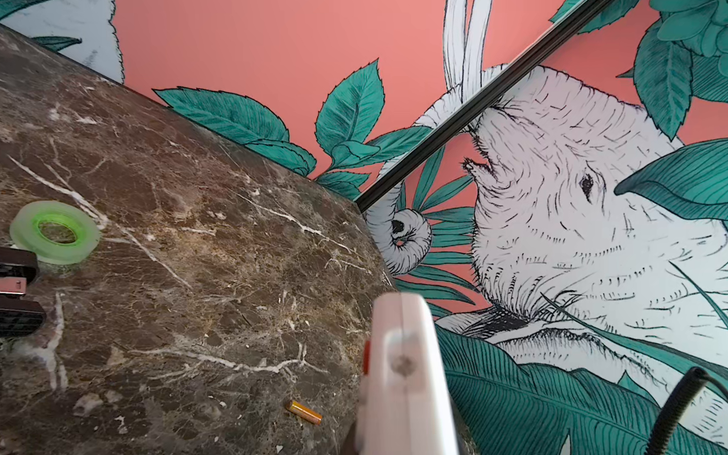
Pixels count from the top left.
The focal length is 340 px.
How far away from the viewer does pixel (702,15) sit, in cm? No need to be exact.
63 cm
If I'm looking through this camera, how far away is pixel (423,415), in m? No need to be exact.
0.06 m
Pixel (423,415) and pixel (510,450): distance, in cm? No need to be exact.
81 cm
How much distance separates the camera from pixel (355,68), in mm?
663 mm
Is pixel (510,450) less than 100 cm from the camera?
yes
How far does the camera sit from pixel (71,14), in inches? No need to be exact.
17 in
